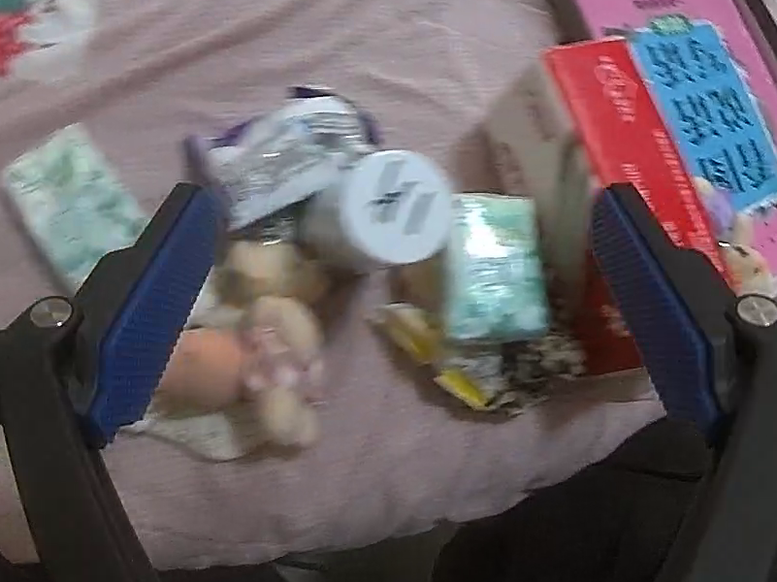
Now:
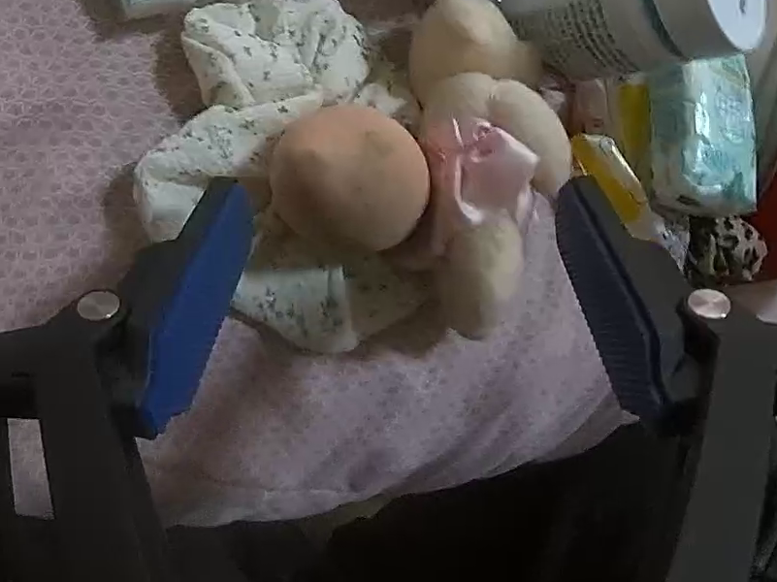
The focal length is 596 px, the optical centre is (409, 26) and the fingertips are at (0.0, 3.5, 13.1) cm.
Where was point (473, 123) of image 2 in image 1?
[259, 329]
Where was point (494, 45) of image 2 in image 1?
[270, 277]
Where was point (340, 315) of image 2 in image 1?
[222, 439]
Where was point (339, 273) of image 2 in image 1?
[215, 416]
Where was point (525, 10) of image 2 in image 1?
[308, 239]
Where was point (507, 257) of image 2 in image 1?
[281, 407]
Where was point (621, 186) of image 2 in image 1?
[421, 336]
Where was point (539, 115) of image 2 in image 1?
[293, 321]
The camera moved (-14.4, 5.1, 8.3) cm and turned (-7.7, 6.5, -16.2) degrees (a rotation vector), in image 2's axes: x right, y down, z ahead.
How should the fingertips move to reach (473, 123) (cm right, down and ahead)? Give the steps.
Same point in image 1: (259, 329)
Lens distortion: too large to triangulate
Depth by eye ≈ 16.2 cm
Right of the camera = (x − centre x) × depth ÷ focal length = (473 − 409) × 16.2 ÷ 596 = 1.7 cm
Down from the camera = (y − centre y) × depth ÷ focal length = (123 − 26) × 16.2 ÷ 596 = 2.6 cm
From the fingertips = (right, down, depth) − fingertips = (1.7, 2.6, 16.2) − (0.0, 3.5, 13.1) = (1.7, -0.9, 3.1) cm
Is that point where the fingertips would close? no
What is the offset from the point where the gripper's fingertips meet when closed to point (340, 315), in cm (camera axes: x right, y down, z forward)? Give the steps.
Same point in image 1: (222, 439)
Lens distortion: too large to triangulate
Depth by eye ≈ 15.0 cm
Right of the camera ≈ -1.9 cm
Down from the camera ≈ 8.0 cm
From the fingertips = (right, down, depth) − fingertips = (-1.9, 8.0, 15.0) − (0.0, 3.5, 13.1) = (-1.9, 4.5, 1.9) cm
Is that point where the fingertips would close? no
